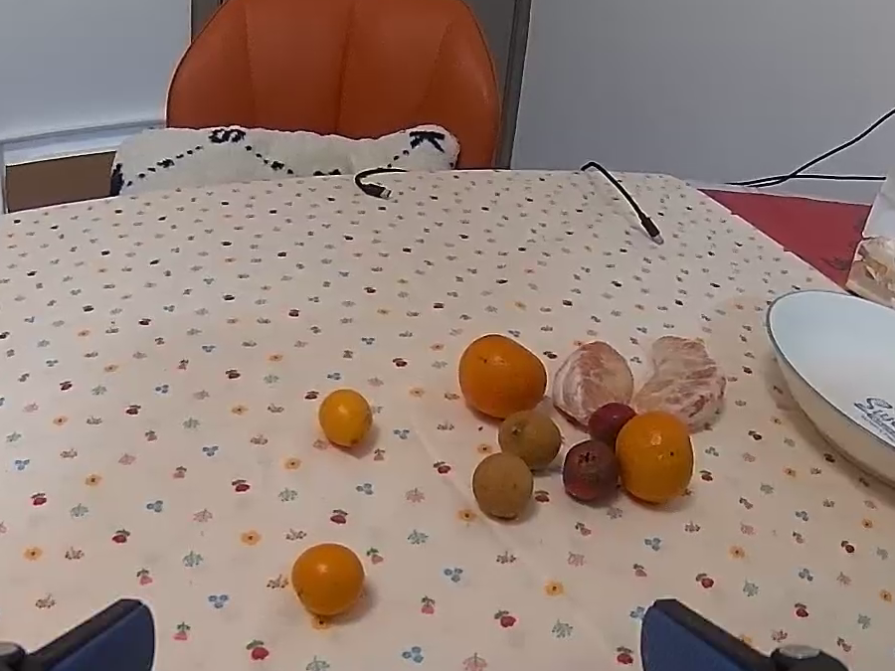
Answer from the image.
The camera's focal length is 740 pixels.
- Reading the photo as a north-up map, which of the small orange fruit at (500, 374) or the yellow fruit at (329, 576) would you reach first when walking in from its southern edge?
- The yellow fruit
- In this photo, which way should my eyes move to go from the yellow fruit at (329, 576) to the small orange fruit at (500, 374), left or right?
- Right
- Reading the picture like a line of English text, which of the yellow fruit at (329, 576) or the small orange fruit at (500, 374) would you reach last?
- The small orange fruit
